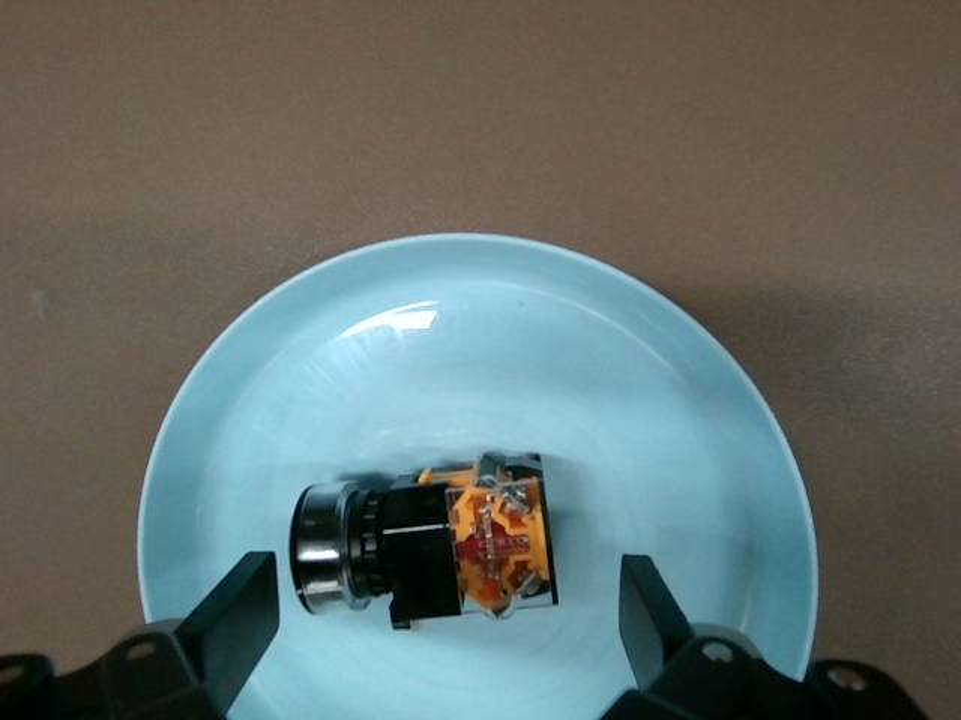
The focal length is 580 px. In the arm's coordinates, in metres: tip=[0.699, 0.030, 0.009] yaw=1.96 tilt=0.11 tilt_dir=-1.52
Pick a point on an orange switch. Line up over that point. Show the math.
Orange switch: at (437, 545)
Spot straight below the gripper: (448, 586)
Gap right in the picture ≈ 0.001 m
Gap up in the picture ≈ 0.018 m
Picture right, in the arm's axes = (cos(yaw), sin(yaw)) = (cos(1.96), sin(1.96)) = (-0.379, 0.925)
Picture up, in the arm's axes = (-sin(yaw), cos(yaw)) = (-0.925, -0.379)
Move = gap right × picture right + gap up × picture up = 0.001 × (-0.379, 0.925) + 0.018 × (-0.925, -0.379) = (-0.017, -0.006) m
Goal = tip + move = (0.699, 0.030) + (-0.017, -0.006) = (0.682, 0.024) m
Length of the move = √((-0.017)² + (-0.006)²) = 0.018 m
Lined up before moving (within 0.02 m)? 0.018 < 0.02, so yes
